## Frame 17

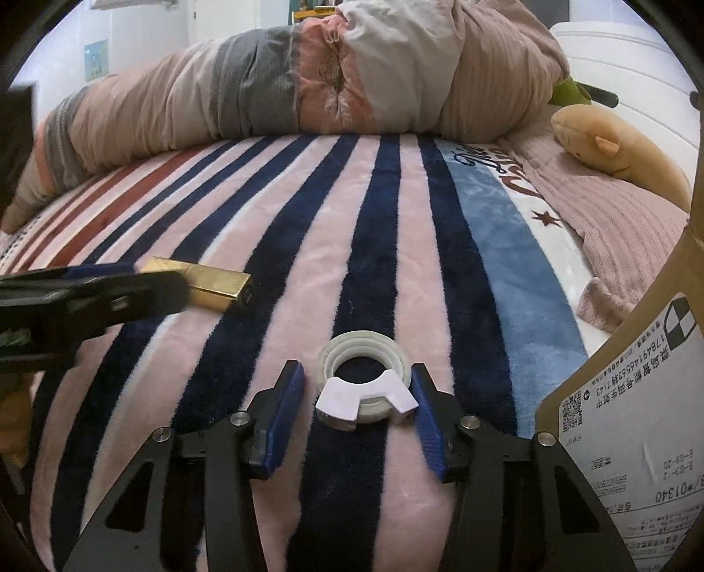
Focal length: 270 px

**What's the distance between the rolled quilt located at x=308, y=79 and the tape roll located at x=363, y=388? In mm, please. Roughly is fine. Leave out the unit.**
445

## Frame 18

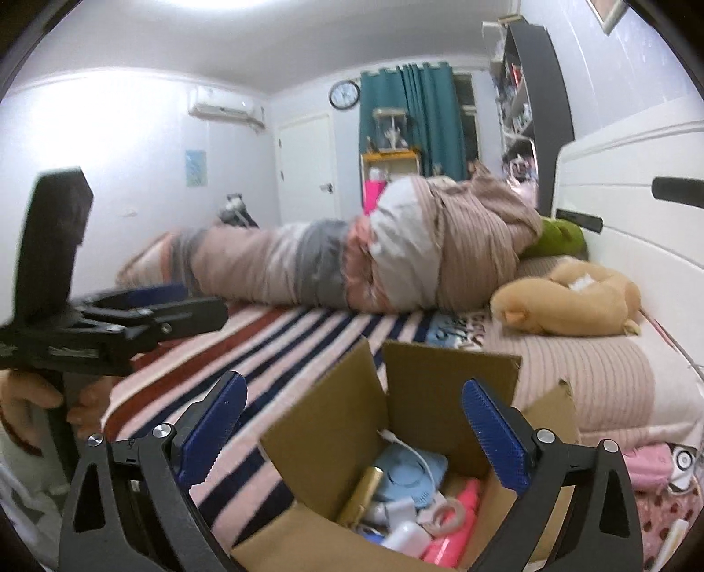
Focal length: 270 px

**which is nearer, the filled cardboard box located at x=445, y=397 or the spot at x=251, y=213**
filled cardboard box located at x=445, y=397

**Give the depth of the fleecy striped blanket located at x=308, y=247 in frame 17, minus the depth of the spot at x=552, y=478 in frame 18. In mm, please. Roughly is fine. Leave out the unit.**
139

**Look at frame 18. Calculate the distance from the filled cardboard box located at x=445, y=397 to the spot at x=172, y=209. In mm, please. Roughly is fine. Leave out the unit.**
2810

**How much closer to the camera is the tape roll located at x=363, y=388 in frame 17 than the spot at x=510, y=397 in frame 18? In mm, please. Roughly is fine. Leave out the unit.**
98

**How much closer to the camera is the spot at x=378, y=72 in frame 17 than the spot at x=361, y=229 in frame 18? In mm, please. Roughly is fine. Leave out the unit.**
423

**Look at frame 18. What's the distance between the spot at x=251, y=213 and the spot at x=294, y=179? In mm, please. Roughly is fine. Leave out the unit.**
761

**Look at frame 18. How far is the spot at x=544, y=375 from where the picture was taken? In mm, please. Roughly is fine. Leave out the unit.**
281

